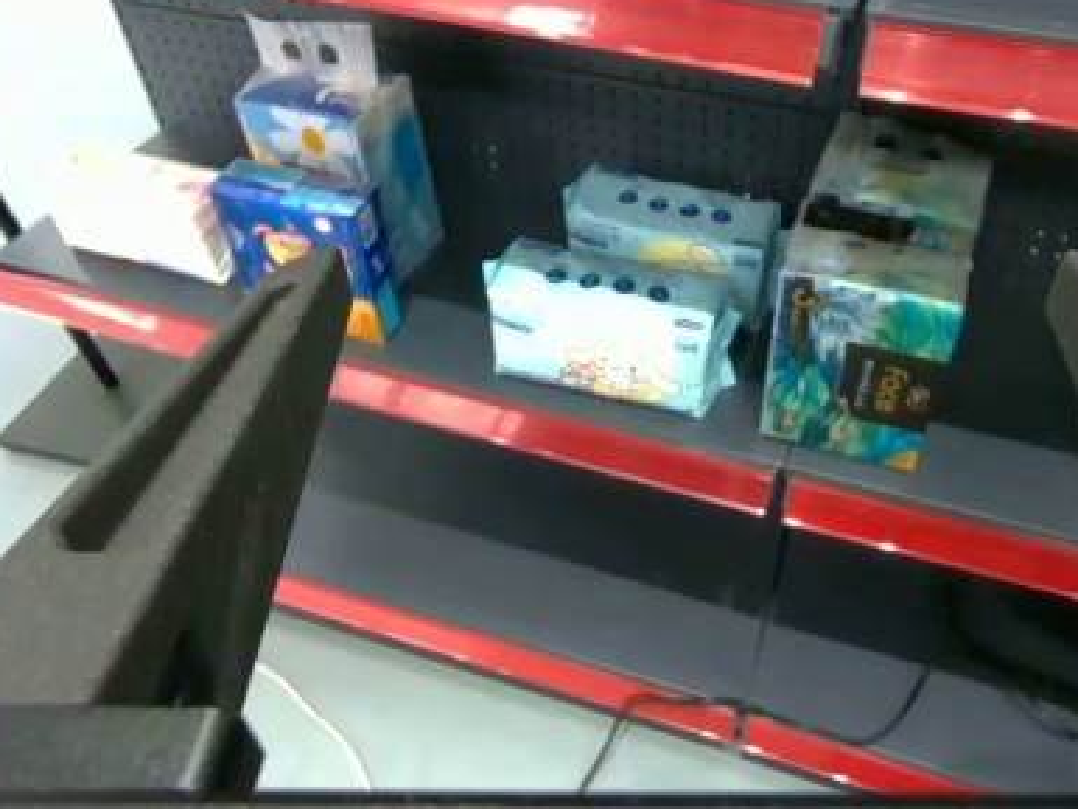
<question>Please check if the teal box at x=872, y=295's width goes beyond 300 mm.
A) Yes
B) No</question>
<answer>B)</answer>
